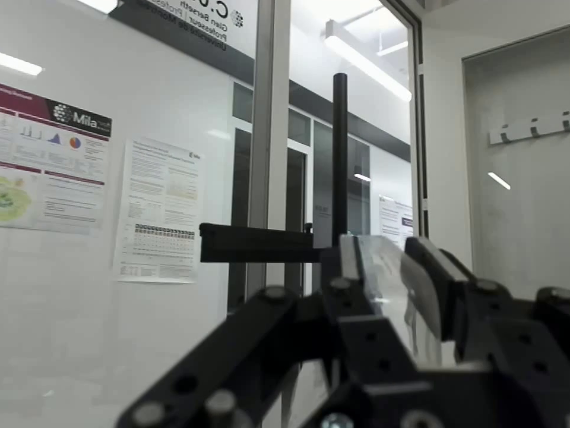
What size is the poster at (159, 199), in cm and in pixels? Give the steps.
Real span ≈ 84.6 cm
Opposite edges: (154, 281), (163, 143)
Span in the image = √((163 - 154)² + (281 - 143)²) = 138 px
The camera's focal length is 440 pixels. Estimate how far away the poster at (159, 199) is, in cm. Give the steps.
Distance = focal length · real span / span in the image = 440 · 84.6 / 138 = 269.7 cm
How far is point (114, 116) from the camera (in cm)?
244.8
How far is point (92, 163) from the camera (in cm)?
234.5
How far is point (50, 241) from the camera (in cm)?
214.5
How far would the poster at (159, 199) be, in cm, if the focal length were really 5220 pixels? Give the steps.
Distance = focal length · real span / span in the image = 5220 · 84.6 / 138 = 3200.1 cm
